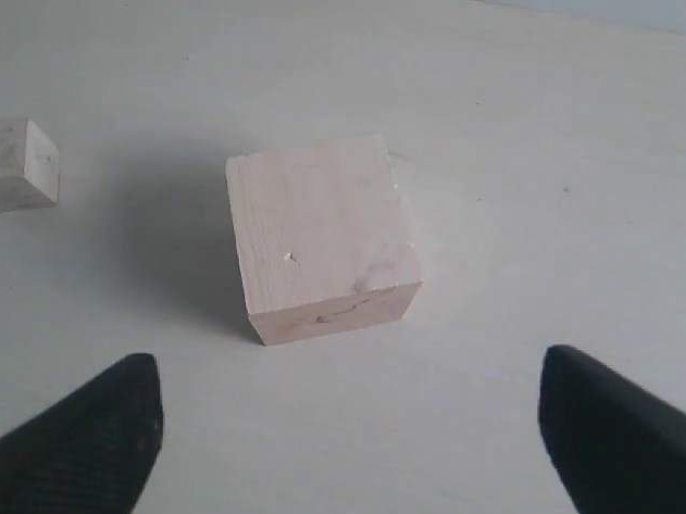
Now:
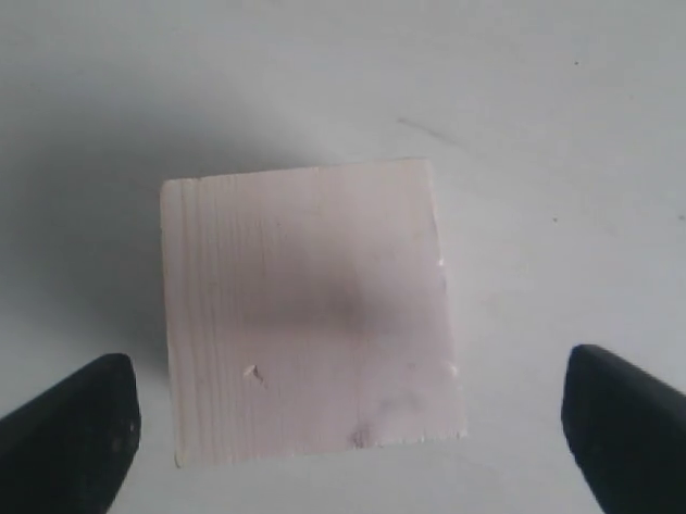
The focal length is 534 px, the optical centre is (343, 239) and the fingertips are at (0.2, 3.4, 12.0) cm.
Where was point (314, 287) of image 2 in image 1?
[321, 204]
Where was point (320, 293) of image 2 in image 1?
[325, 208]
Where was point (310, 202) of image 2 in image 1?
[312, 159]
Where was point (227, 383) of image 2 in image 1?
[274, 264]
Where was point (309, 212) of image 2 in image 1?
[312, 165]
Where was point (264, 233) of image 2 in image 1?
[287, 178]
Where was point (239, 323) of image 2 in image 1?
[278, 229]
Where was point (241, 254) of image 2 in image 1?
[275, 191]
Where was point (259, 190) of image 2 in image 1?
[280, 157]
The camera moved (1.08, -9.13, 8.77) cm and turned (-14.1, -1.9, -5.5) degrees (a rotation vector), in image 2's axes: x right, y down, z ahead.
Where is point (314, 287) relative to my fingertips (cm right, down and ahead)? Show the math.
Same point in image 1: (321, 204)
Lens distortion: small
Corrected for the turn = (321, 204) rotated by (14.1, 1.9, 5.5) degrees = (348, 66)
Shift in y = 66 - 287 = -221 px
Pixels from centre = 66 - 239 = -173 px
Depth = (focal length × move down - pixels from centre × move ahead) / shift = (534 × (-9.13) - (-173) × 8.77) / (-221) = (-4875.42 - (-1517.21)) / (-221) = -3358.21 / (-221) = 15.2 cm
Right of the camera = (x - centre x) × depth / focal length = (314 - 343) × 15.2 / 534 = -0.8 cm
Down from the camera = (y - centre y) × depth / focal length = (287 - 239) × 15.2 / 534 = 1.4 cm
Offset = (right, down, depth) - fingertips = (-0.8, 1.4, 15.2) - (0.2, 3.4, 12.0) = (-1.0, -2.0, 3.2) cm
Between the fingers? no
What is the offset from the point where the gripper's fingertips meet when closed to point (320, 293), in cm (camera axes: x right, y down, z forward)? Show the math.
Same point in image 1: (325, 208)
Lens distortion: small
Corrected for the turn = (325, 208) rotated by (14.1, 1.9, 5.5) degrees = (352, 71)
Shift in y = 71 - 293 = -222 px
Pixels from centre = 71 - 239 = -168 px
Depth = (focal length × move down - pixels from centre × move ahead) / shift = (534 × (-9.13) - (-168) × 8.77) / (-222) = (-4875.42 - (-1473.36)) / (-222) = -3402.06 / (-222) = 15.3 cm
Right of the camera = (x - centre x) × depth / focal length = (320 - 343) × 15.3 / 534 = -0.7 cm
Down from the camera = (y - centre y) × depth / focal length = (293 - 239) × 15.3 / 534 = 1.5 cm
Offset = (right, down, depth) - fingertips = (-0.7, 1.5, 15.3) - (0.2, 3.4, 12.0) = (-0.9, -1.9, 3.3) cm
Between the fingers? no
